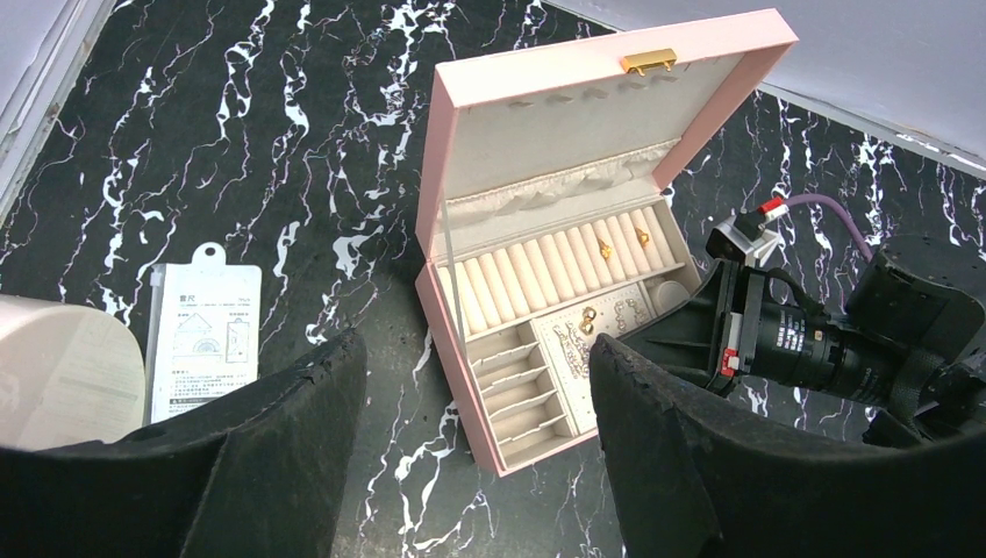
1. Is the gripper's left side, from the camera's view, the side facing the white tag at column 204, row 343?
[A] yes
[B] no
A
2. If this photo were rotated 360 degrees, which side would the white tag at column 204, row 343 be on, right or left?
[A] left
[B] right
A
